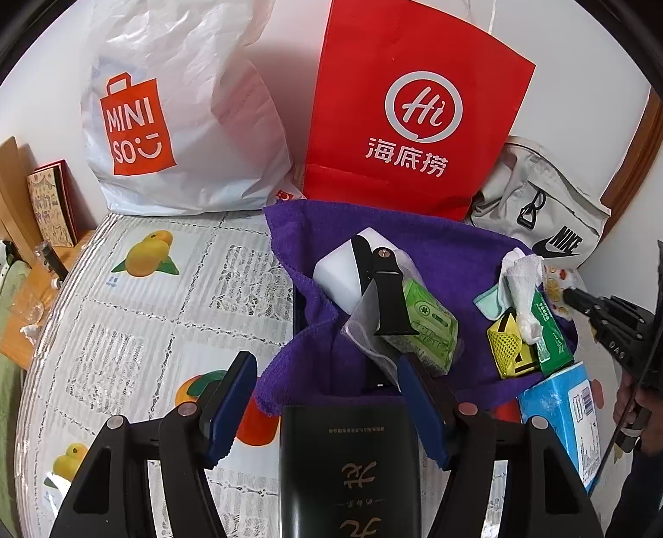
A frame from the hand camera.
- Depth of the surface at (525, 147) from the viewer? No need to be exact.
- about 27 cm
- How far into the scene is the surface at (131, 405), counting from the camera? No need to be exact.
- about 14 cm
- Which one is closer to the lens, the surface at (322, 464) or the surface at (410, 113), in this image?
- the surface at (322, 464)
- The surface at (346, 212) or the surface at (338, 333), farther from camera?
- the surface at (346, 212)
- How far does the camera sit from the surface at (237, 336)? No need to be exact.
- about 20 cm
